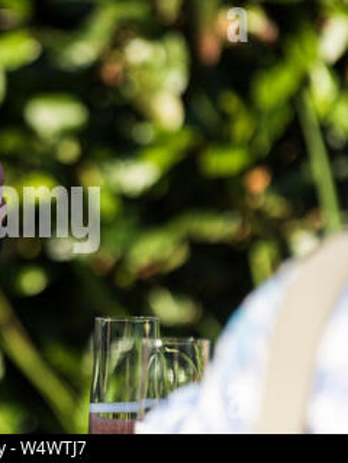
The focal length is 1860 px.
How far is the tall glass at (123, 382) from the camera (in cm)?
117.5
